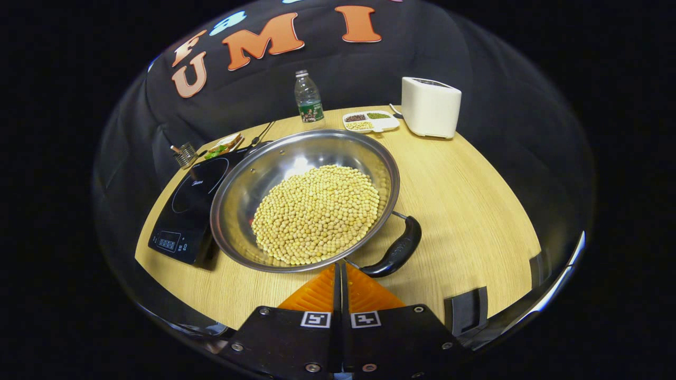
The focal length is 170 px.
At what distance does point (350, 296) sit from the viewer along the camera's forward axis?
9.0 cm

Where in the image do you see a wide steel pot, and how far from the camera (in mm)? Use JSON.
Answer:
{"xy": [296, 153], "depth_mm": 284}

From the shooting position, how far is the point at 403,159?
0.998ft

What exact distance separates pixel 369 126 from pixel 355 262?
35.8cm

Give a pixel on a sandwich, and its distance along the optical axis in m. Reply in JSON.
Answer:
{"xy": [224, 145], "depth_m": 0.424}

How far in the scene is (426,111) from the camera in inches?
11.64

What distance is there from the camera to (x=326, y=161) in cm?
28.2

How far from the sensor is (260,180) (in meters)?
0.267

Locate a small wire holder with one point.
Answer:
[185, 154]

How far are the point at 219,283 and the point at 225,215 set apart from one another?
0.117 m

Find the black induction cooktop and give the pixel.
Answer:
(190, 203)

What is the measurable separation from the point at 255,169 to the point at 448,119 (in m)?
0.421

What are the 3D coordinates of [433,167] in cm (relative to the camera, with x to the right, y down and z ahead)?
(17.8, -5.8, 27.7)

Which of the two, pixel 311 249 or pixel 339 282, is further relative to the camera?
pixel 311 249

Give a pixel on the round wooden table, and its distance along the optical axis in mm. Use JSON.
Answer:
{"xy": [465, 200], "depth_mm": 212}

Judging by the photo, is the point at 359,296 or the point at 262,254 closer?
the point at 359,296

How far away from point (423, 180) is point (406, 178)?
1.18 inches

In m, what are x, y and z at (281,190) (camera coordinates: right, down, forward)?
(-0.094, -0.007, 0.264)

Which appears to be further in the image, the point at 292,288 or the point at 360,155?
the point at 360,155

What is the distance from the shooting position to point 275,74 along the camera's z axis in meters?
0.475

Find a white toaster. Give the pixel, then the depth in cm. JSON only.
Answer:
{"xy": [430, 107], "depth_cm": 28.5}

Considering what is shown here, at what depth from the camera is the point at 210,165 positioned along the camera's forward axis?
1.070ft

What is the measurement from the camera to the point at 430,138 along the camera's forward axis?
353 mm
